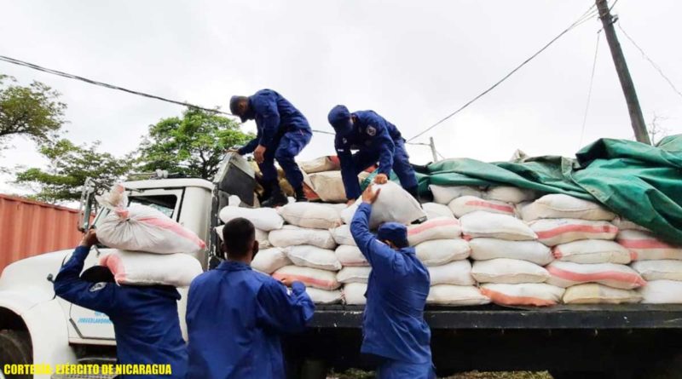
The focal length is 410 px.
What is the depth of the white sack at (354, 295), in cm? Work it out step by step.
Edges: (341, 290), (366, 290)
Actual span ≈ 16.0 cm
Span in the image = 366 − 341 = 25 px
Distance = focal length × actual span ÷ span in the image = 410 × 16.0 ÷ 25 = 262.4 cm
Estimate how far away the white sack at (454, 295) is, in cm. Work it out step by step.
Edges: (426, 299), (490, 299)
Actual span ≈ 39.0 cm
Span in the image = 490 − 426 = 64 px
Distance = focal length × actual span ÷ span in the image = 410 × 39.0 ÷ 64 = 249.8 cm
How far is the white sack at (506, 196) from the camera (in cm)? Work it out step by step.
Edges: (488, 190), (534, 198)
Actual span ≈ 32.3 cm
Span in the image = √((534 − 488)² + (198 − 190)²) = 47 px
Distance = focal length × actual span ÷ span in the image = 410 × 32.3 ÷ 47 = 281.8 cm
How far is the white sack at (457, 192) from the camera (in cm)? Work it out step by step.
Edges: (432, 194), (481, 196)
Actual span ≈ 34.9 cm
Span in the image = √((481 − 432)² + (196 − 194)²) = 49 px
Distance = focal length × actual span ÷ span in the image = 410 × 34.9 ÷ 49 = 292.0 cm
